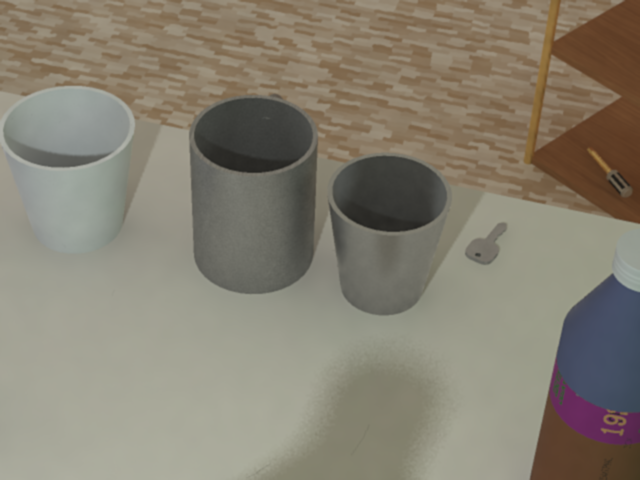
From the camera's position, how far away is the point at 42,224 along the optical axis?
91.6 centimetres

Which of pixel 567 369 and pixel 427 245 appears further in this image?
pixel 427 245

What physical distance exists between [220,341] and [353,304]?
88mm

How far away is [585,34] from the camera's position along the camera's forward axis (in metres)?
2.016

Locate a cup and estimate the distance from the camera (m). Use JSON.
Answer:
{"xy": [386, 205], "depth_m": 0.912}

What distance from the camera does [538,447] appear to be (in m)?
0.765

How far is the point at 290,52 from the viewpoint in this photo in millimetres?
2323

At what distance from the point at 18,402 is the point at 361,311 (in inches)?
8.60

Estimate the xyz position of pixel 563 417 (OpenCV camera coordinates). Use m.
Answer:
(0.123, 0.090, 0.722)

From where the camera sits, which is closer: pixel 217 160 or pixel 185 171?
pixel 217 160

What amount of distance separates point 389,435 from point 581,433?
5.77 inches

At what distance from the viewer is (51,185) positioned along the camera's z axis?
87.9cm

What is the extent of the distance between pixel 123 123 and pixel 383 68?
141.3cm

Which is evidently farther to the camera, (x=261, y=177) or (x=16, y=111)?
(x=16, y=111)

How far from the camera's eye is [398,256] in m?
0.855

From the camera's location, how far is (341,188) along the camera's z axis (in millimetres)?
885

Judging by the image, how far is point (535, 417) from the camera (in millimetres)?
845

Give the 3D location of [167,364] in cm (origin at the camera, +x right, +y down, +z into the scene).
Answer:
(-9.2, 7.5, 86.6)
